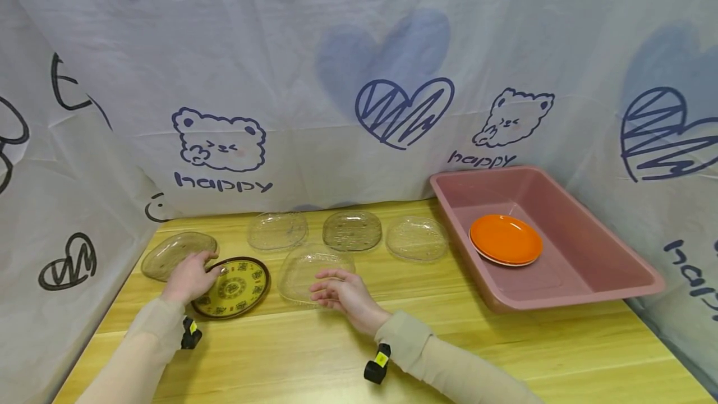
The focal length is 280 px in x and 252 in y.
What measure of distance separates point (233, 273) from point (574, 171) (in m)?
0.823

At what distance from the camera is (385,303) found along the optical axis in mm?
563

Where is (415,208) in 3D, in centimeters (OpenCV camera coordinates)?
(14.7, 1.9, 76.7)

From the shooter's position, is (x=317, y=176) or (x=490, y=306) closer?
(x=490, y=306)

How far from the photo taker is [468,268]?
61.3 centimetres

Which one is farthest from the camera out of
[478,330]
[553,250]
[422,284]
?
[553,250]

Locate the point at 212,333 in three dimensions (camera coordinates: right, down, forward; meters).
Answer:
(-0.268, 0.262, 0.508)

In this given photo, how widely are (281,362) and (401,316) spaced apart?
23.2 cm

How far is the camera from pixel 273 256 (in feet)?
2.095

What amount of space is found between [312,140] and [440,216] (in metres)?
0.391

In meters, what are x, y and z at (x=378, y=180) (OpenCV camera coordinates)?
(0.043, -0.059, 0.688)

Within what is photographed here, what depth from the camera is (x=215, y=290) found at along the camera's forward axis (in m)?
0.579

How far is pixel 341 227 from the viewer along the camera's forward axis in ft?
2.343

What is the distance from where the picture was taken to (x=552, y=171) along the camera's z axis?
0.725 m

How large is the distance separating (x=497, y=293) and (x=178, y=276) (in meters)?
0.535

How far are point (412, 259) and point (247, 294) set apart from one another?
358 mm

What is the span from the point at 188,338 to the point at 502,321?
543 mm

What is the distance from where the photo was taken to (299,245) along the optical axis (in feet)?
2.205

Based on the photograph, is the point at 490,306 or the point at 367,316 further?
the point at 490,306

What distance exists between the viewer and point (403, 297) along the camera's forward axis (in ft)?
1.868

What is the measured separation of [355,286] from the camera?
45.1cm

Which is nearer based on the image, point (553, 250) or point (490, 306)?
point (490, 306)

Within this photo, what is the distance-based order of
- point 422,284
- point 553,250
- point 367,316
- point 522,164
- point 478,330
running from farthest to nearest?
point 522,164 → point 553,250 → point 422,284 → point 478,330 → point 367,316
